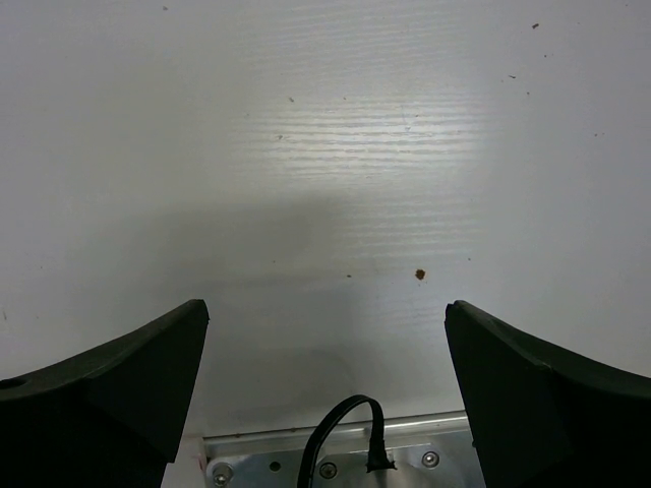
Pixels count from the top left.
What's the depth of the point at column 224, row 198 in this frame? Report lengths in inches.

about 8.4 inches

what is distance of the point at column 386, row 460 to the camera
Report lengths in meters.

about 0.218 meters

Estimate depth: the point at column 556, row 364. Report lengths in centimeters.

about 8.4 centimeters

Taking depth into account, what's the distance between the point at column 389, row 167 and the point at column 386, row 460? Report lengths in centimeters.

about 16.0 centimeters

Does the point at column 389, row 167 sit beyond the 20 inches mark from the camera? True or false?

false

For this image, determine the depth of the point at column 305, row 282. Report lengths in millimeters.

about 223 millimeters

